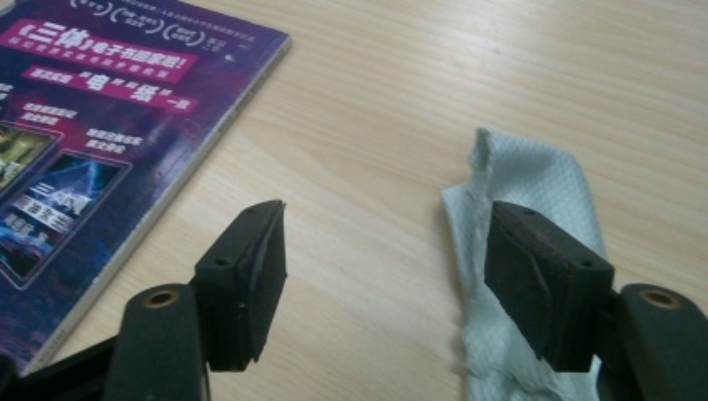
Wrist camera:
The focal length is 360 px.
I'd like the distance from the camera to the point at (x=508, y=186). about 159 mm
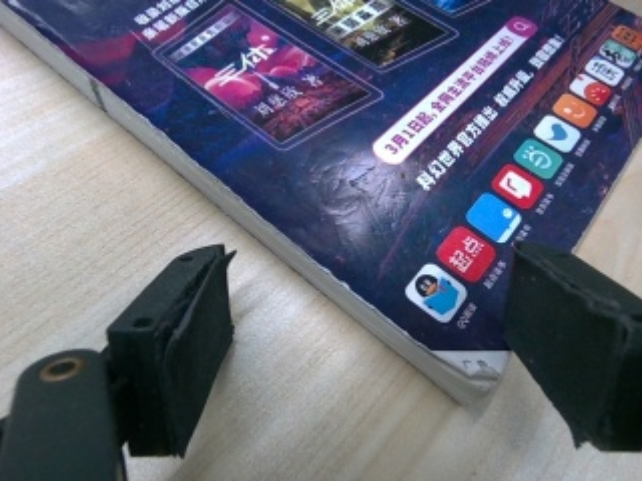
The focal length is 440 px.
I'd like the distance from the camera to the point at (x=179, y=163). about 124 mm
